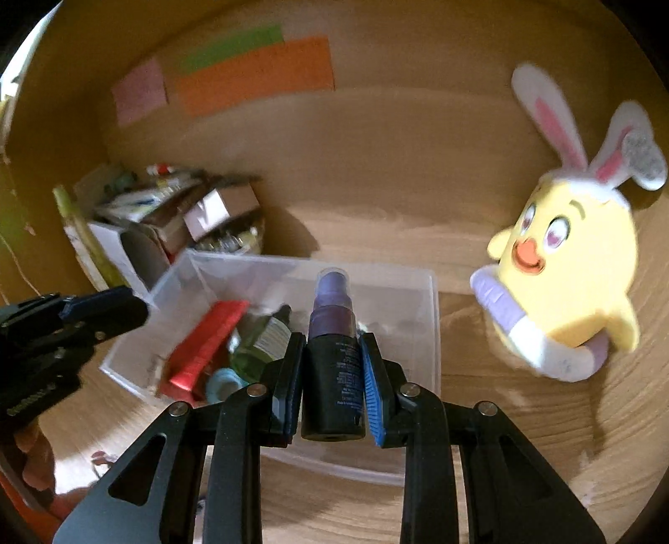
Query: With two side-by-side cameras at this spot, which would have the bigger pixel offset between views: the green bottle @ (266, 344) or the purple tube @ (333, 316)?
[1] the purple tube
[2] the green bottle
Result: 1
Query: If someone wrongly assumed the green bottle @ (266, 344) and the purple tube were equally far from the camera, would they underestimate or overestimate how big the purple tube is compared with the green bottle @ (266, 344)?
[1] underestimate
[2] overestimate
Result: 2
